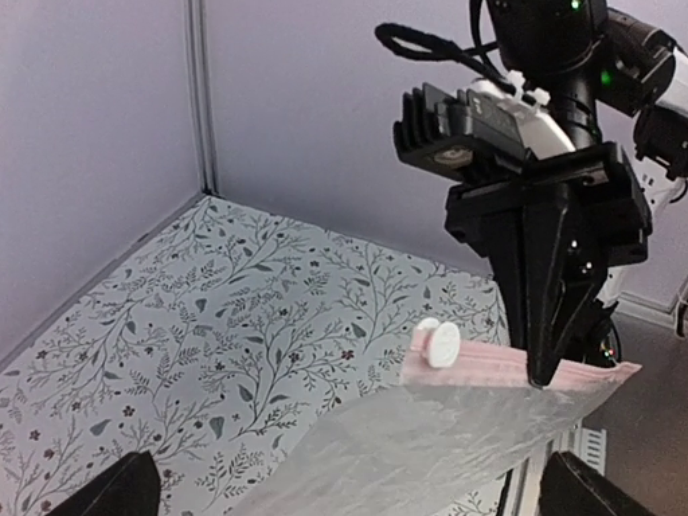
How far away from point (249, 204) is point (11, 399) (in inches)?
25.34

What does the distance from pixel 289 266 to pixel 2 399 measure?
1.714 feet

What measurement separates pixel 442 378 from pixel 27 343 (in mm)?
715

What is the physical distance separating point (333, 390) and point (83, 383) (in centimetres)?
35.6

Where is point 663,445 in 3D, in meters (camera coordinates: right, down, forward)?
(0.459, 0.272, 0.512)

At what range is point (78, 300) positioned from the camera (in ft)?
2.252

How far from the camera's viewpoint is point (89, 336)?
629 millimetres

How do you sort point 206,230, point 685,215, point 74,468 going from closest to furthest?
point 74,468
point 685,215
point 206,230

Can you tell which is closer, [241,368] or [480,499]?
[480,499]

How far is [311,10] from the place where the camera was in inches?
27.70

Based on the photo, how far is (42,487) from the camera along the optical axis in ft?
1.416

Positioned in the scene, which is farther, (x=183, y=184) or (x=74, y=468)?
(x=183, y=184)

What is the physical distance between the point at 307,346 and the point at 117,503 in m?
0.583

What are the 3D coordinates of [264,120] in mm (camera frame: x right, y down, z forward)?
(-159, -272, 870)

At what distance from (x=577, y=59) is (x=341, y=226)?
0.741 m

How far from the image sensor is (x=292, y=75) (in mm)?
792

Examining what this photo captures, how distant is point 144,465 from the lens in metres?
0.089

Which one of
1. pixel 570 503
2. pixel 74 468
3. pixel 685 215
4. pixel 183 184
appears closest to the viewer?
pixel 570 503

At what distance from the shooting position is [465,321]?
0.705 metres

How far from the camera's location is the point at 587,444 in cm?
52.3

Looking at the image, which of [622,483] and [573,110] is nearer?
[573,110]

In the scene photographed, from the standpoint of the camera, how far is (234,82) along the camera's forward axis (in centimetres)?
84.7

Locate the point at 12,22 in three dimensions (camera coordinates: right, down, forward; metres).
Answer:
(-0.448, -0.316, 0.449)
